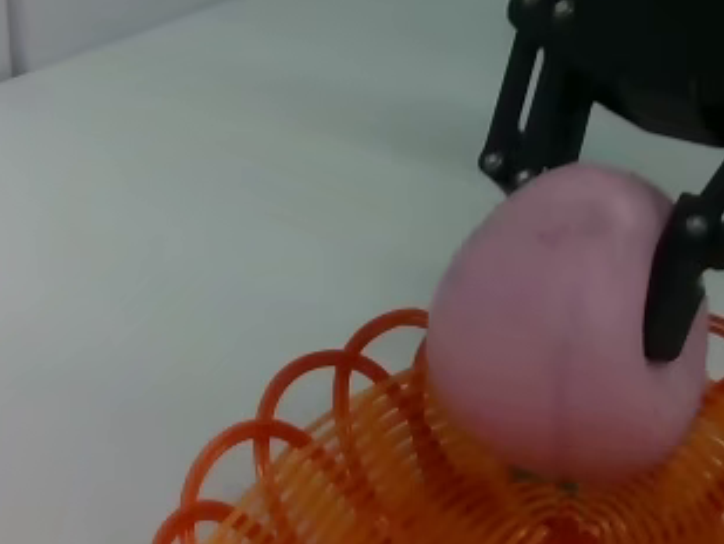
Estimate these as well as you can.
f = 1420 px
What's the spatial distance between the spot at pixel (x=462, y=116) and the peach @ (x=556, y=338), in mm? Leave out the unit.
311
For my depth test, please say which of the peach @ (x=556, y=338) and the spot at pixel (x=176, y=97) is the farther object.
spot at pixel (x=176, y=97)
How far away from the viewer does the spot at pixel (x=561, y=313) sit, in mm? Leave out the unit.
262
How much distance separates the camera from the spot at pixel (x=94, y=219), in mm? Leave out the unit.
471
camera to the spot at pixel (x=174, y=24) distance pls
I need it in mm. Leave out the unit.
659
